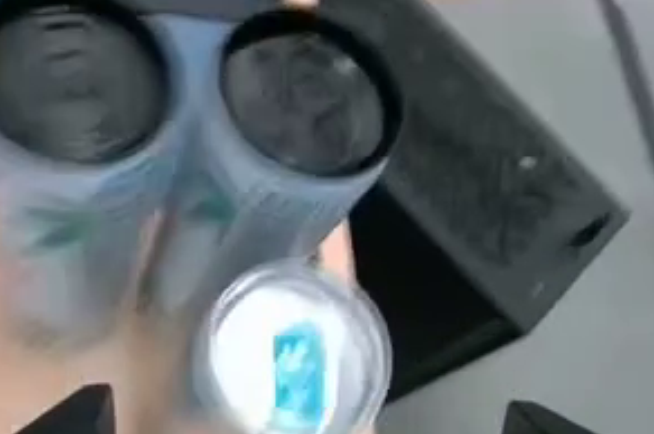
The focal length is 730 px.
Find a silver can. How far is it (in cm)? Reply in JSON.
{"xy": [292, 354], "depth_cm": 19.2}
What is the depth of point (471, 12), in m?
1.69
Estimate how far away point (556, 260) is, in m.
0.79
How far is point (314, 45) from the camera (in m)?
0.20
